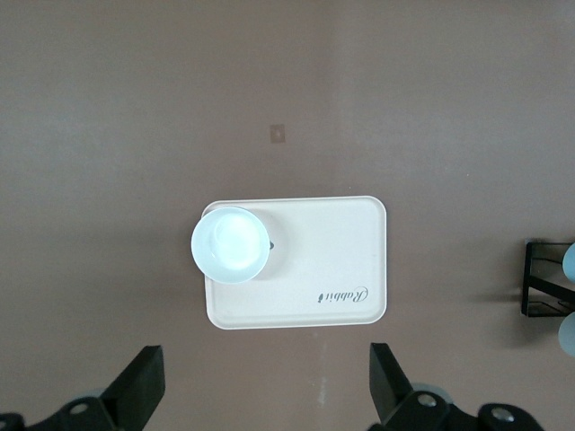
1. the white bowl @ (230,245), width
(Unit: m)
Somewhere near 0.119 m.
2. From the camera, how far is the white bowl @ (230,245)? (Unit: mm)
That's 571 mm.
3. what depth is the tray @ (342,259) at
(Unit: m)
I'd estimate 0.593 m.
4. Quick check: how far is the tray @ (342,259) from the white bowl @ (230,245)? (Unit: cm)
Close to 19.0 cm.
